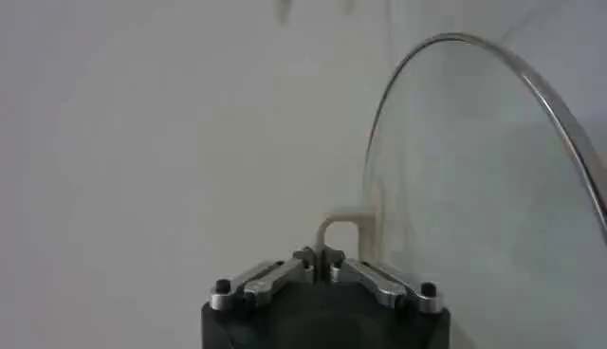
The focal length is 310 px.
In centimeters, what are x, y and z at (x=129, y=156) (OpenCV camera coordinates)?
(-28.7, -3.0, 51.9)

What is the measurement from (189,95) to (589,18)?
481mm

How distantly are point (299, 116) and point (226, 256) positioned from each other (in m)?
0.269

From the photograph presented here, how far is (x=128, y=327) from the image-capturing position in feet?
1.806

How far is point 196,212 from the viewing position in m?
0.529

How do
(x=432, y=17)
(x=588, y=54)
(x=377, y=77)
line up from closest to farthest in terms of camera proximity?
(x=588, y=54)
(x=432, y=17)
(x=377, y=77)

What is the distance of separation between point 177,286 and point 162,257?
5.8cm

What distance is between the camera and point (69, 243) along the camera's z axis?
53.5 centimetres

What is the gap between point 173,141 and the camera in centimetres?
51.7

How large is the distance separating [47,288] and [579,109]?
0.752 meters

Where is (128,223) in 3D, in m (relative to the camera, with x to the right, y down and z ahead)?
(-0.295, 0.082, 0.531)

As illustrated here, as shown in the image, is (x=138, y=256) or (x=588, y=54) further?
(x=138, y=256)

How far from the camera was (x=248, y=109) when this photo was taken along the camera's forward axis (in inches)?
20.14

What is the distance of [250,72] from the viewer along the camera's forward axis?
505 millimetres

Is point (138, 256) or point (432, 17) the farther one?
point (138, 256)

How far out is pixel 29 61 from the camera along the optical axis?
0.506 meters

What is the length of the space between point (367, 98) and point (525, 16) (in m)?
0.272

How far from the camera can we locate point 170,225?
0.532 metres

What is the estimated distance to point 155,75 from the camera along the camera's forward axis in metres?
0.506

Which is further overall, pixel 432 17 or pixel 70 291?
pixel 70 291

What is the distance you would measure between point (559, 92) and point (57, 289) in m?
0.737

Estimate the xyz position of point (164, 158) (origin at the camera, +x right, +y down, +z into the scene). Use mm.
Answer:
(-228, -27, 520)

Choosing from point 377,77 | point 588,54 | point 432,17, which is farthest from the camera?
point 377,77
